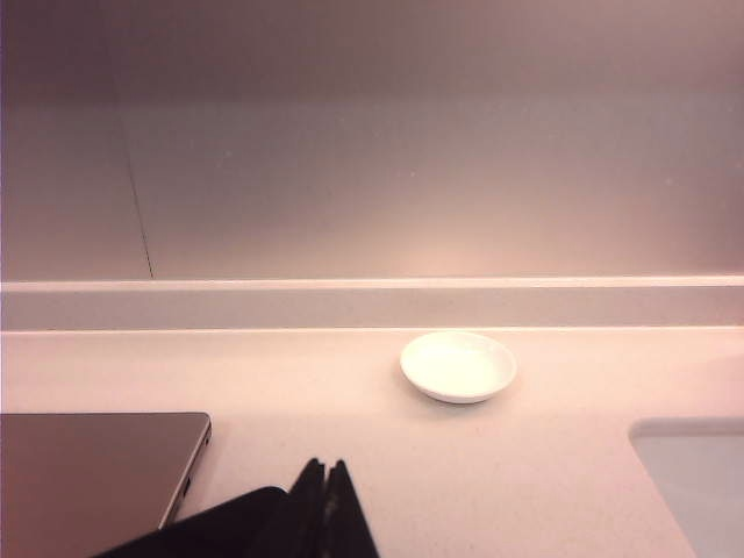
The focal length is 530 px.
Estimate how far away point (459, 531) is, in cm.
33.7
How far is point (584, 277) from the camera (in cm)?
56.4
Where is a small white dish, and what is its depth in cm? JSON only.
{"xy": [459, 366], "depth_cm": 49.8}
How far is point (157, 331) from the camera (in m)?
0.574
